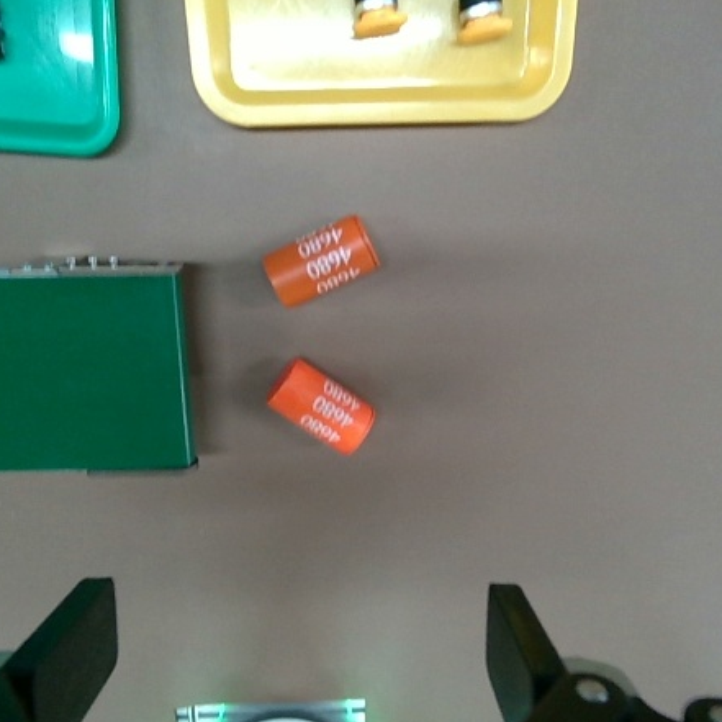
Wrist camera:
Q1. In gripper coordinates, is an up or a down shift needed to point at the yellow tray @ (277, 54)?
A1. up

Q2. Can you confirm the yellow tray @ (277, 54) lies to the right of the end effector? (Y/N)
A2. N

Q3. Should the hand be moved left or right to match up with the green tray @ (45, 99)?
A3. left

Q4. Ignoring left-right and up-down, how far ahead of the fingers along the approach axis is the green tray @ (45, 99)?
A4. ~32.1 centimetres

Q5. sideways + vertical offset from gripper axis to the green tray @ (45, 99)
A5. left by 20.7 centimetres, then up by 21.9 centimetres

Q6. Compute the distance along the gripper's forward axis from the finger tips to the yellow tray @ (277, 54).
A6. ~32.2 centimetres

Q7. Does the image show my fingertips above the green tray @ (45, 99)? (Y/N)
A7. N

